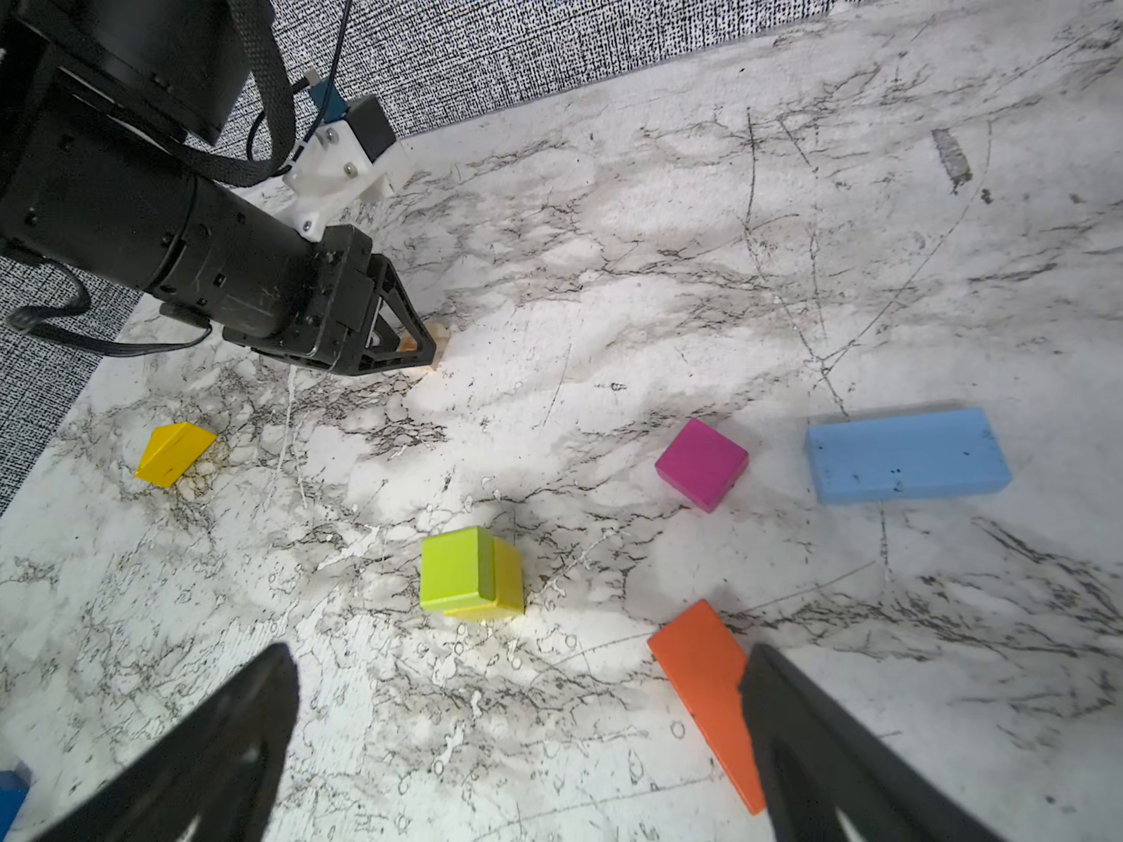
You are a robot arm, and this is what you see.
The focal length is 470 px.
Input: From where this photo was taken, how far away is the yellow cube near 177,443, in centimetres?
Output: around 38.8 centimetres
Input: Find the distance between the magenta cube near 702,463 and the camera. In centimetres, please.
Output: around 21.6 centimetres
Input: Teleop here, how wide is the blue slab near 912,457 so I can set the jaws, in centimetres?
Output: around 3.1 centimetres
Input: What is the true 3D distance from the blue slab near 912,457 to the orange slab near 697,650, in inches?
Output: around 4.4 inches
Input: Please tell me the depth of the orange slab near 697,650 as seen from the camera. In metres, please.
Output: around 0.185 metres
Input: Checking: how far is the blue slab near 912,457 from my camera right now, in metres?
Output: around 0.185 metres
